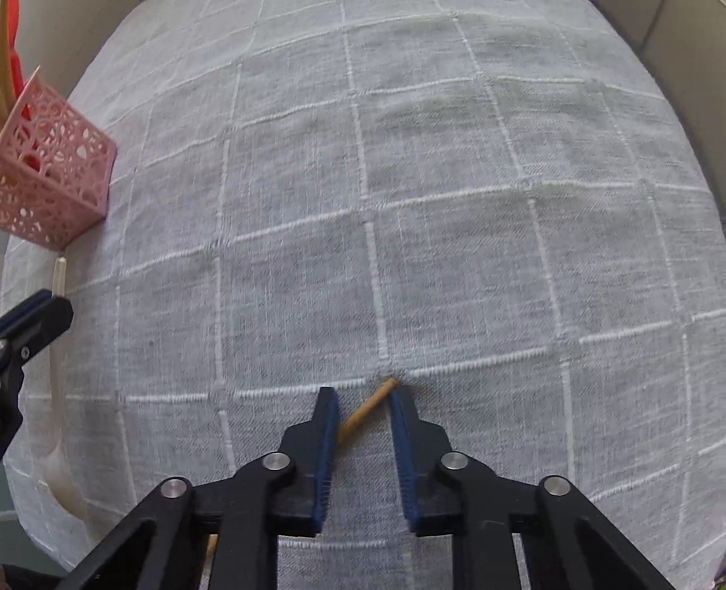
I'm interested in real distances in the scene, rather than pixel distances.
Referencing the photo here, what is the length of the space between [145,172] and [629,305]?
0.838 feet

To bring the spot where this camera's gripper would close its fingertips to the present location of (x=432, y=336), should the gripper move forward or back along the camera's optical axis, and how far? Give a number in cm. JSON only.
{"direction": "back", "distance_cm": 2.0}

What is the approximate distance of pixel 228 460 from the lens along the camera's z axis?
0.112 metres

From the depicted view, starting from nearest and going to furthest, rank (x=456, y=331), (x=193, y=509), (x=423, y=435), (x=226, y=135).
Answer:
(x=193, y=509) < (x=423, y=435) < (x=456, y=331) < (x=226, y=135)

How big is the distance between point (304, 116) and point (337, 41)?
68 millimetres

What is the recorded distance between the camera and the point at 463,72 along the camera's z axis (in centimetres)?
12.7

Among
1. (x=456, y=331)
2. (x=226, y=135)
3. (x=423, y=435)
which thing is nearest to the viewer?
(x=423, y=435)

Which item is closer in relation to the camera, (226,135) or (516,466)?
(516,466)

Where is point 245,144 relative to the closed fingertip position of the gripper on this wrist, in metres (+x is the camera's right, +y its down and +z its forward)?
(-0.059, -0.115, 0.008)

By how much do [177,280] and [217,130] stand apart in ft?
0.276

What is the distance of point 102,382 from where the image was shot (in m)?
0.128

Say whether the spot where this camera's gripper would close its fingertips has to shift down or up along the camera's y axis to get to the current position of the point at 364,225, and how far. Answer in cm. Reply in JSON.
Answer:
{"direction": "up", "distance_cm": 6.6}

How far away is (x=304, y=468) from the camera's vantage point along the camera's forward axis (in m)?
0.071

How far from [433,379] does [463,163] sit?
87 mm

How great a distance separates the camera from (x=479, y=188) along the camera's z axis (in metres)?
0.116

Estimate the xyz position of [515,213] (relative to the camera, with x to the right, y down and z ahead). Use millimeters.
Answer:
(60, -35, 112)

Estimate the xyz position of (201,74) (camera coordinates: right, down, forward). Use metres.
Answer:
(-0.112, -0.159, 0.160)

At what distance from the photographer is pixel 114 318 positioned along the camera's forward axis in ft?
0.434

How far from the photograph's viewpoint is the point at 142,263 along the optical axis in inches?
5.30

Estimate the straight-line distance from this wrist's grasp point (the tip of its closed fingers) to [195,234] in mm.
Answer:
104

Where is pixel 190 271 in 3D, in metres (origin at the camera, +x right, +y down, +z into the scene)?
(-0.077, -0.014, 0.129)

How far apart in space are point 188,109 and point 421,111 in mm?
143

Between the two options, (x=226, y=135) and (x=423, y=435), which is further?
(x=226, y=135)

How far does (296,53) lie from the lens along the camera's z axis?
0.483ft

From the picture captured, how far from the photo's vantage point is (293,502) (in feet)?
0.200

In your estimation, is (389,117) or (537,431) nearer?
(537,431)

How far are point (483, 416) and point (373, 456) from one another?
4.1 cm
